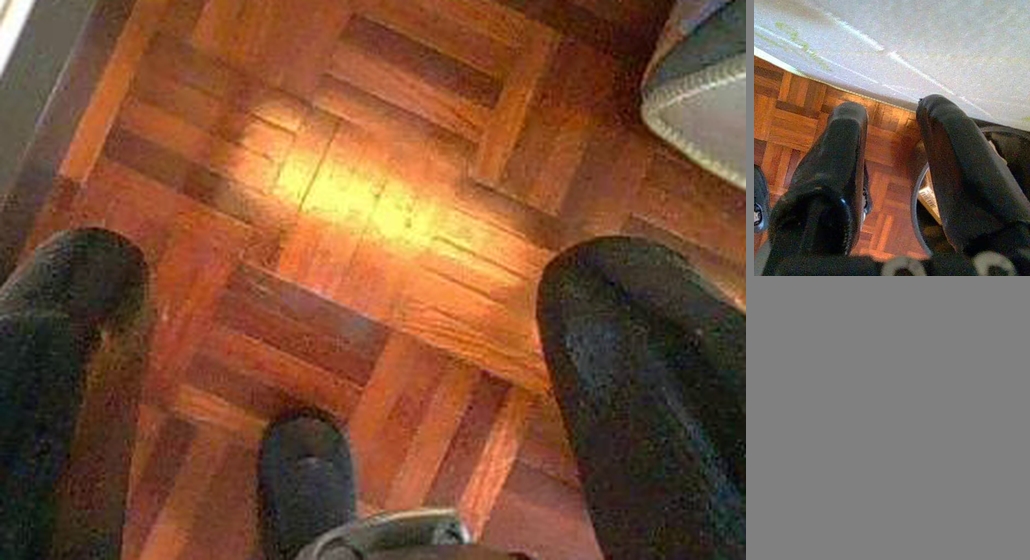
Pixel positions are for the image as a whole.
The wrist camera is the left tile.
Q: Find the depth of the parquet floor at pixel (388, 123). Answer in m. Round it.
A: 0.66 m
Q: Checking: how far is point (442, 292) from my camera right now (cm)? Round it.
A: 67 cm
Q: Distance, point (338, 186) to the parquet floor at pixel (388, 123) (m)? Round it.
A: 0.06 m
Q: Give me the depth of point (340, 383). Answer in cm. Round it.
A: 67 cm
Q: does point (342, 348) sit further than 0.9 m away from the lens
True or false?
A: False
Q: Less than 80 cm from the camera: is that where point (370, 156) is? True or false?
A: True
